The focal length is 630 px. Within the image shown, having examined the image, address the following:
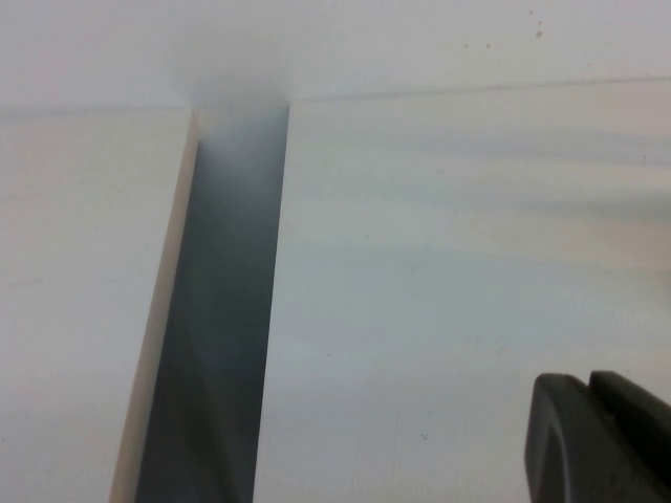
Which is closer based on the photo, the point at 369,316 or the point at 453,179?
the point at 369,316

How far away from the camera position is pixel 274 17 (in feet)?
1.834

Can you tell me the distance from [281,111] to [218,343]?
32.5 centimetres

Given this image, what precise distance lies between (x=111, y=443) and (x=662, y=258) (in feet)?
1.111

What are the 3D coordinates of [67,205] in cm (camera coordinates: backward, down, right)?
(-50.2, -4.3, -20.8)

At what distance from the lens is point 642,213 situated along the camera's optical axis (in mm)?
435

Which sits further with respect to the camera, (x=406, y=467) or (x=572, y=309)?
(x=572, y=309)

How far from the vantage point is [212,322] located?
784 millimetres

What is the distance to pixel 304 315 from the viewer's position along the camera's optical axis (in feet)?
1.245

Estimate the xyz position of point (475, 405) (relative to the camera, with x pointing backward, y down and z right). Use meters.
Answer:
(-0.319, 0.073, 0.072)

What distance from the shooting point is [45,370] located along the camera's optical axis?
0.363m

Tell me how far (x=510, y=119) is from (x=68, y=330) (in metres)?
0.394

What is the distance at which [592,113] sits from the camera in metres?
0.555

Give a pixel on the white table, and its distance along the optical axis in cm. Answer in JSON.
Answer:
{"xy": [440, 241], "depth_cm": 42.8}

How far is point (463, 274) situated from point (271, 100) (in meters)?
0.297

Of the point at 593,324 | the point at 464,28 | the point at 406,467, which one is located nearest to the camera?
the point at 406,467

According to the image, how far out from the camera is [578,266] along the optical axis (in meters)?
0.399

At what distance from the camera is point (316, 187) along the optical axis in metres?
0.495
